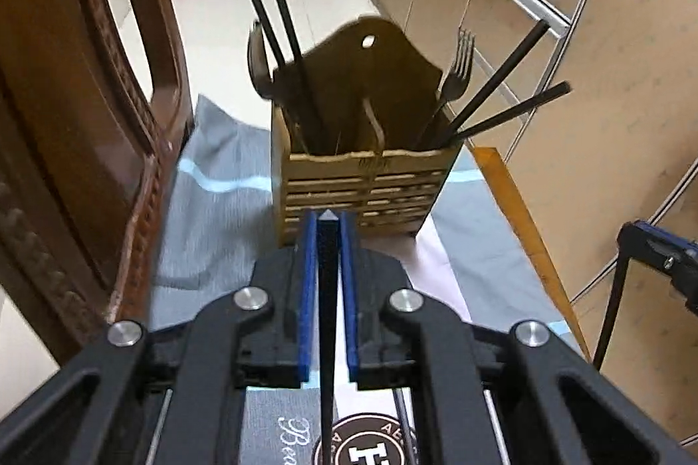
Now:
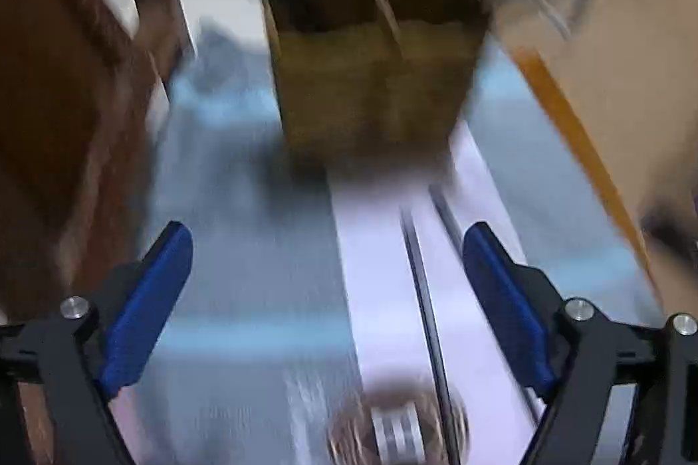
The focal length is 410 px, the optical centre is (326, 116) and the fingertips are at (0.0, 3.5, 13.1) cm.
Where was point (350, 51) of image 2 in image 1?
[341, 152]
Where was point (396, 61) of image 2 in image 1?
[380, 167]
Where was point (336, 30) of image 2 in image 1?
[331, 130]
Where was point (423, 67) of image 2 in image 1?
[400, 169]
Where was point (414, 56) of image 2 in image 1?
[395, 164]
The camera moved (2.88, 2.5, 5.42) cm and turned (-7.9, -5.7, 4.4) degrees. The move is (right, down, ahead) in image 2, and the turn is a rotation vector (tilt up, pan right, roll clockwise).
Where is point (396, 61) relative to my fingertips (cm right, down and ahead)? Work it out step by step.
In image 1: (380, 167)
Lens distortion: small
With the camera's turn undone = (380, 167) rotated by (7.9, 5.7, -4.4) degrees = (423, 105)
Disparity in y = 105 - 61 = 44 px
Pixels from centre = 105 - 116 = -11 px
Depth = (focal length * move down - pixels from centre * move ahead) / disparity = (410 * 2.5 - (-11) * 5.42) / 44 = (1025 - (-59.62)) / 44 = 1084.62 / 44 = 24.7 cm
Right of the camera = (x - centre x) * depth / focal length = (396 - 326) * 24.7 / 410 = 4.2 cm
Down from the camera = (y - centre y) * depth / focal length = (61 - 116) * 24.7 / 410 = -3.3 cm
From the fingertips = (right, down, depth) - fingertips = (4.2, -3.3, 24.7) - (0.0, 3.5, 13.1) = (4.2, -6.8, 11.6) cm
Between the fingers? no
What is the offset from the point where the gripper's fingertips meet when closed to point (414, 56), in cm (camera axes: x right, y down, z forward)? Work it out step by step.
In image 1: (395, 164)
Lens distortion: small
With the camera's turn undone = (395, 164) rotated by (7.9, 5.7, -4.4) degrees = (439, 101)
Disparity in y = 101 - 56 = 45 px
Pixels from centre = 101 - 116 = -15 px
Depth = (focal length * move down - pixels from centre * move ahead) / disparity = (410 * 2.5 - (-15) * 5.42) / 45 = (1025 - (-81.3)) / 45 = 1106.3 / 45 = 24.6 cm
Right of the camera ~ 5.4 cm
Down from the camera ~ -3.6 cm
From the fingertips = (right, down, depth) - fingertips = (5.4, -3.6, 24.6) - (0.0, 3.5, 13.1) = (5.4, -7.1, 11.5) cm
Between the fingers? no
